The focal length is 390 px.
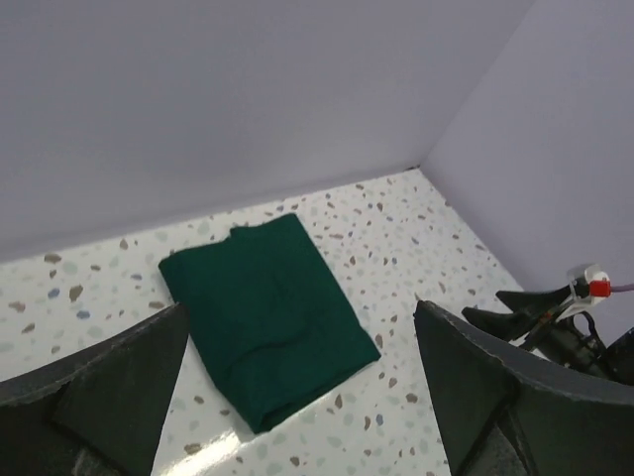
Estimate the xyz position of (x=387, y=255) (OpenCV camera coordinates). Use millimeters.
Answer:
(130, 29, 785)

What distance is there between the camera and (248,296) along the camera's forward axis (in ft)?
1.987

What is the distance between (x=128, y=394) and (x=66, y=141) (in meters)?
0.462

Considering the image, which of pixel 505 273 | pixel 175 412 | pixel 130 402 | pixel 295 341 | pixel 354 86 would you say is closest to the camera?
pixel 130 402

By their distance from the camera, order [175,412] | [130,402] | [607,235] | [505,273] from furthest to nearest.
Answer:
[505,273] > [607,235] > [175,412] > [130,402]

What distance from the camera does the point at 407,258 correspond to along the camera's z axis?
80.1 cm

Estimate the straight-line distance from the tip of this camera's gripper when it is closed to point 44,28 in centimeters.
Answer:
39.1

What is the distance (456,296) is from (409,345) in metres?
0.180

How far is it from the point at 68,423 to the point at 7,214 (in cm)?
54.8

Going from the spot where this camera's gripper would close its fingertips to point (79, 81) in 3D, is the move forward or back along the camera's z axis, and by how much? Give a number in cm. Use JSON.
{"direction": "forward", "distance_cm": 25.8}

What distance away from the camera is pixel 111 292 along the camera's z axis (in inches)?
21.58

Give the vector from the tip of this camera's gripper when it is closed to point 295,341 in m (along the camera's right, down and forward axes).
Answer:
(-0.034, 0.127, 0.434)

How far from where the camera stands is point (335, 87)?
62.8 cm

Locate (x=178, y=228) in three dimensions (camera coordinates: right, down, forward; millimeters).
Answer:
(-245, -21, 651)

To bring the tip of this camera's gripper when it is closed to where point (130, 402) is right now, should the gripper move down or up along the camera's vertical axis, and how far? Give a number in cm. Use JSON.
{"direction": "down", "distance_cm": 1.7}

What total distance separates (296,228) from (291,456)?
37.9cm

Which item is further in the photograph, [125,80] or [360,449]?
[360,449]

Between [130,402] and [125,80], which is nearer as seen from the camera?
[130,402]

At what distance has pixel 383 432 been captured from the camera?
1.847 feet

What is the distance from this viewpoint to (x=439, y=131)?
3.131ft

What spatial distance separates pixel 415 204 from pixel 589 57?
0.429 meters

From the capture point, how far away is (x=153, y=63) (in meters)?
0.433

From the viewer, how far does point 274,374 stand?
0.530 meters

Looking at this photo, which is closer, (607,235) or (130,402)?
(130,402)

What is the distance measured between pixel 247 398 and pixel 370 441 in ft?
0.637

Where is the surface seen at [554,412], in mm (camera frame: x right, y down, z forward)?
(38, 28, 63)

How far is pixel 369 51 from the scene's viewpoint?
601mm
